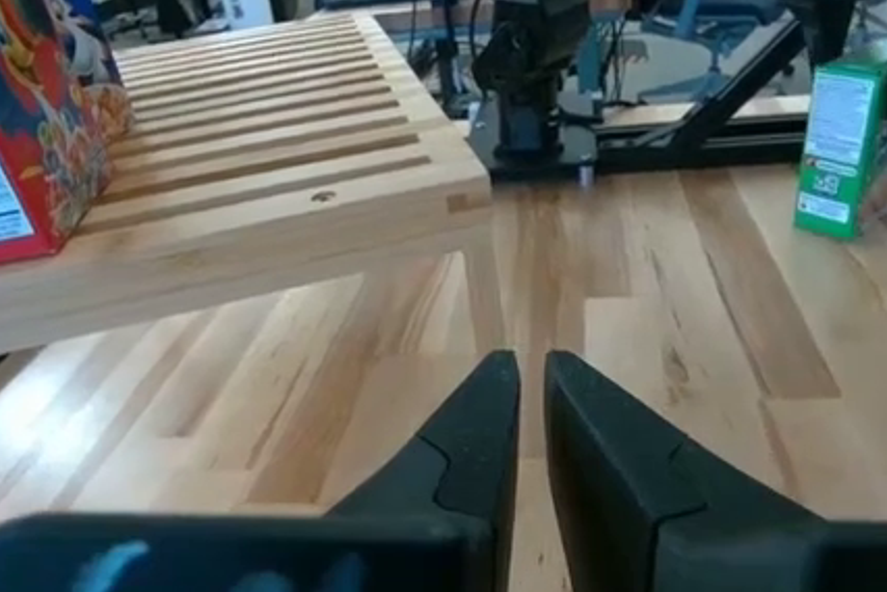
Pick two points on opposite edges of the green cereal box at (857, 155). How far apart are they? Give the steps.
Real size ≈ 13.0 cm
Edge pixels: (845, 236), (876, 42)
Size in pixels = √((876 - 845)² + (236 - 42)²) = 196 px
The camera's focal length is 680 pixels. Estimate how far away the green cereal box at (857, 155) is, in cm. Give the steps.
Depth = focal length × real size / size in pixels = 680 × 13.0 / 196 = 45.1 cm
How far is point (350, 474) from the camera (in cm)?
34.1
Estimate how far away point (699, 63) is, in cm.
285.8
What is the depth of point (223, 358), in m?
0.440
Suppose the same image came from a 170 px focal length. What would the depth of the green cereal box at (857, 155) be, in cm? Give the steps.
Depth = focal length × real size / size in pixels = 170 × 13.0 / 196 = 11.3 cm
